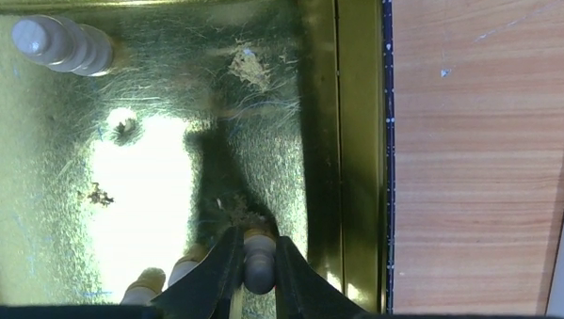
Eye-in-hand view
**What distance separates point (508,202) from the camera? Measure in mm. Answer in a sentence.**
The estimated depth of point (508,202) from the camera is 172 mm.

**Give me the range from the camera to point (514,77). Measure in mm. Answer in a sentence.**
The picture puts point (514,77) at a depth of 162 mm.

**Which one is closer up, point (327,181) or point (373,260)? Answer in a sentence.**
Of point (327,181) and point (373,260), the one in front from the camera's view is point (373,260).

**Next, the distance between point (514,77) and point (373,260). Measure in mm. Answer in a sentence.**
Point (373,260) lies at a distance from point (514,77) of about 96 mm.

**What distance separates point (486,96) from the camera? Measure in mm. Answer in a sentence.**
The z-distance from the camera to point (486,96) is 162 mm.

**How far from the camera would you say point (409,255) is? Measure in mm. Answer in a sentence.**
The z-distance from the camera to point (409,255) is 171 mm.

**Quick check: how far is point (40,210) from point (508,202)? Measure in mm. Answer in a sentence.**
The distance from point (40,210) to point (508,202) is 186 mm.

**Can you estimate how far point (327,181) is from point (486,96)? Measure in mm. Answer in a sentence.**
Point (486,96) and point (327,181) are 70 mm apart.

